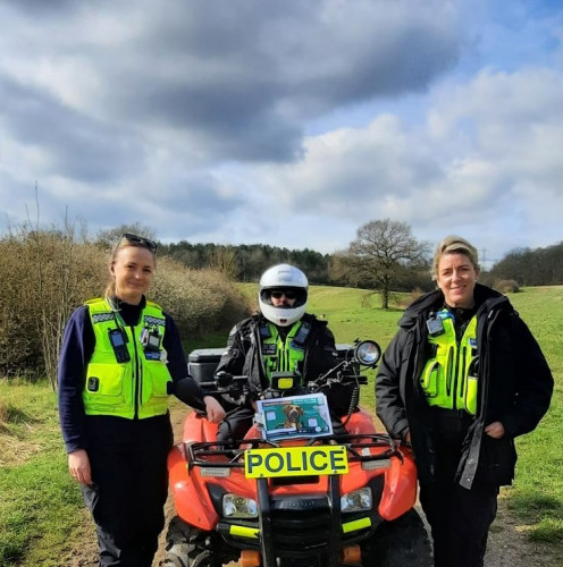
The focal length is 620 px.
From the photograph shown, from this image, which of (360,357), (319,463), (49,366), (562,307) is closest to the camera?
(319,463)

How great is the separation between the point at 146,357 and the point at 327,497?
134 centimetres

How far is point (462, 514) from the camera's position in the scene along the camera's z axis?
3.75 m

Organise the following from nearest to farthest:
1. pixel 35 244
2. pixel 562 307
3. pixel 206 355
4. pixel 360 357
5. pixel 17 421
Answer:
pixel 360 357 < pixel 206 355 < pixel 17 421 < pixel 35 244 < pixel 562 307

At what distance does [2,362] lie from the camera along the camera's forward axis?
49.7ft

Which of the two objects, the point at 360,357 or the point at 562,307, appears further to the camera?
the point at 562,307

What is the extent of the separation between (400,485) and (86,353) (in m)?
1.96

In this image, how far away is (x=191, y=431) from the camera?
452cm

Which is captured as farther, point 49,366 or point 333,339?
point 49,366

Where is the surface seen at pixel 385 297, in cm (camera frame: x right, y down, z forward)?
(894, 112, 5355)

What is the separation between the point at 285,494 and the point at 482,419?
46.9 inches

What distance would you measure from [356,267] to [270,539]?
52629mm

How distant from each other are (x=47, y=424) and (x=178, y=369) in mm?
6926

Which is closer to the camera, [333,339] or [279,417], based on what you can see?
[279,417]

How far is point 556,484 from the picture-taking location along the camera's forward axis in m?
6.86

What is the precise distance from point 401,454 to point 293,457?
0.68 metres

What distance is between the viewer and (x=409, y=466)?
11.9ft

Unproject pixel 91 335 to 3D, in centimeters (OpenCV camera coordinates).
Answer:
(-115, 30, 377)

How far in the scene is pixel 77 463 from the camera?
3.62m

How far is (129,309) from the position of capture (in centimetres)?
388

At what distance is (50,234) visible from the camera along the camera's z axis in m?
14.8

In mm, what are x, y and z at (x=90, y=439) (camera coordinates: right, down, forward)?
(-1131, 910, 3748)

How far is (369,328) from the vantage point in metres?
30.7
